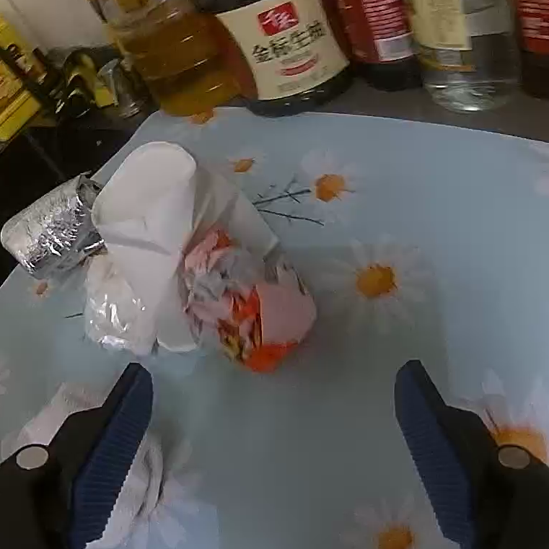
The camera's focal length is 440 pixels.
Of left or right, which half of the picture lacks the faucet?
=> Right
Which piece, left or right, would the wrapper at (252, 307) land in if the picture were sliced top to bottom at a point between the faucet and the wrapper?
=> Right
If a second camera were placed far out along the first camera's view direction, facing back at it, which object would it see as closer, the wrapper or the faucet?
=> The faucet
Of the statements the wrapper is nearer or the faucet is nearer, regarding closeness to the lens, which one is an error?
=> The faucet is nearer
